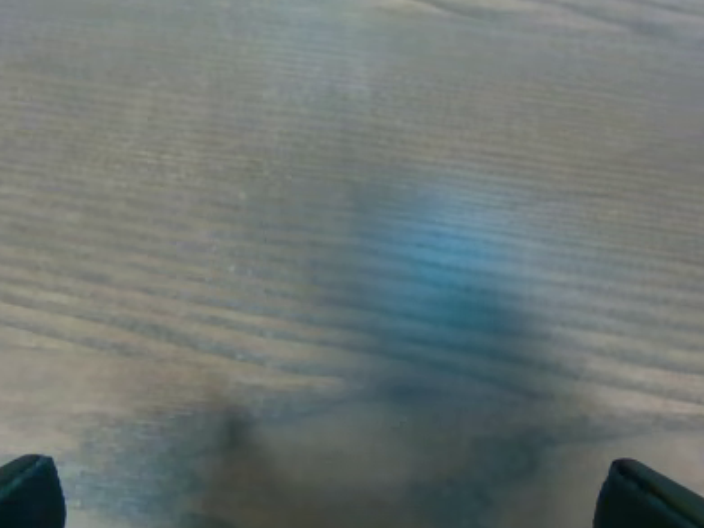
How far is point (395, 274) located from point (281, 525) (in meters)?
0.09

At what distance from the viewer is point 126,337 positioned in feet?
0.61

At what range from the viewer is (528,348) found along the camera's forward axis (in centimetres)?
19.6

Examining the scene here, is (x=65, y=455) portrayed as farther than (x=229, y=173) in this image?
No

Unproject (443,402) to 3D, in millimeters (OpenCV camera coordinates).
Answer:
(29, 44, 184)

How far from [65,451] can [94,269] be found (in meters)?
0.06

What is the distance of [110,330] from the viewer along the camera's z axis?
0.612ft

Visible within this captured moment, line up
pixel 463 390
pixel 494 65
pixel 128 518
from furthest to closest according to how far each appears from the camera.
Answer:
pixel 494 65 → pixel 463 390 → pixel 128 518

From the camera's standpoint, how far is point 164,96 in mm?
238

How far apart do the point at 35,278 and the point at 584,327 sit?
0.19 m

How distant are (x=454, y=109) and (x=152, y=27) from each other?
137mm

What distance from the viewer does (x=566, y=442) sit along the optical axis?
18.1 cm

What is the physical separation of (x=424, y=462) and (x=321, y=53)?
175 millimetres

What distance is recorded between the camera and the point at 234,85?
0.24m

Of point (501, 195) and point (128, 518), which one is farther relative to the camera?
point (501, 195)

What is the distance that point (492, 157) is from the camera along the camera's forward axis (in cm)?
23.5

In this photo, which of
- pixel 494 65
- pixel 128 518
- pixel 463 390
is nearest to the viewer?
pixel 128 518

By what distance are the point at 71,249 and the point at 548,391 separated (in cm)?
16.8

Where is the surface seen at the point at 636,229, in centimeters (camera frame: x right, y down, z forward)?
(10.6, -1.3, 22.3)

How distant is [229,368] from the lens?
18.4 centimetres

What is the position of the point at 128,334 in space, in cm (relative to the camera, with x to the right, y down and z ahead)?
(-7.3, 2.3, 18.7)

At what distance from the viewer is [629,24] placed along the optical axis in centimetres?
28.2

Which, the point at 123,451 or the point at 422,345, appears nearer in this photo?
the point at 123,451
